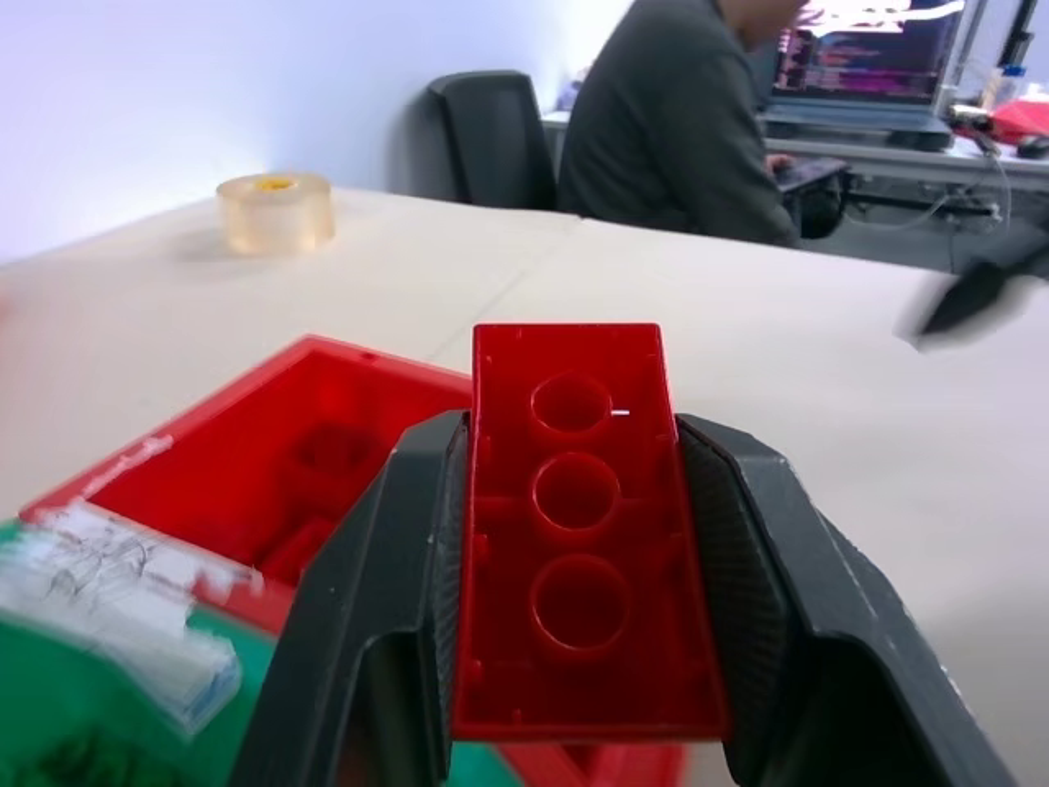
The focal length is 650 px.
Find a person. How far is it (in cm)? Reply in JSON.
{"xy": [689, 115], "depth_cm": 85.0}
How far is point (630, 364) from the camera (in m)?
0.101
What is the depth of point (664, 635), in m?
0.078
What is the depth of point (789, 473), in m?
0.073
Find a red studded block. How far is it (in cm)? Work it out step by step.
Position in the image: (581, 540)
Edges: (590, 323), (590, 740)
Size in pixels = 740 - 323 = 417 px
True size ~ 5.8 cm
Distance from the camera = focal length * true size / size in pixels = 650 * 5.8 / 417 = 9.0 cm
